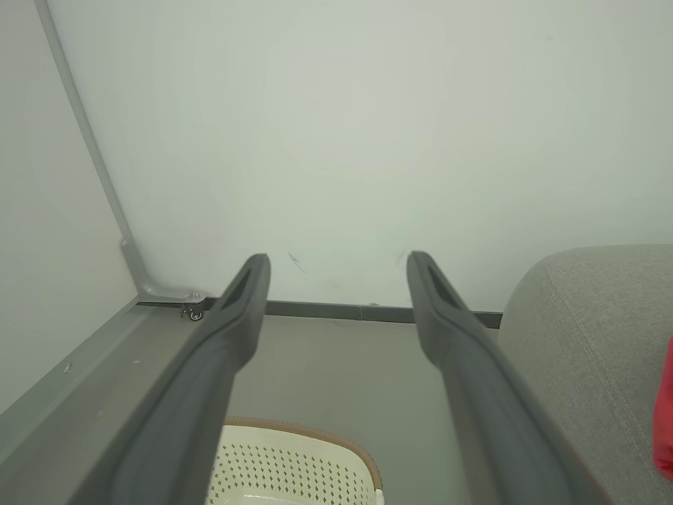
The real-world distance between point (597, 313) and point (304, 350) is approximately 65.0 cm.
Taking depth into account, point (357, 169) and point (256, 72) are 29.1 cm apart.
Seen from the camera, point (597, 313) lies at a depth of 38.5 cm.
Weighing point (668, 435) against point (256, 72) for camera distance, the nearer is point (668, 435).
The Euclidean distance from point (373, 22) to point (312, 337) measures 71.5 cm.
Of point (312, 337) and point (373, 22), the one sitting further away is point (312, 337).
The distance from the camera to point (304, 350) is 88.3 cm.
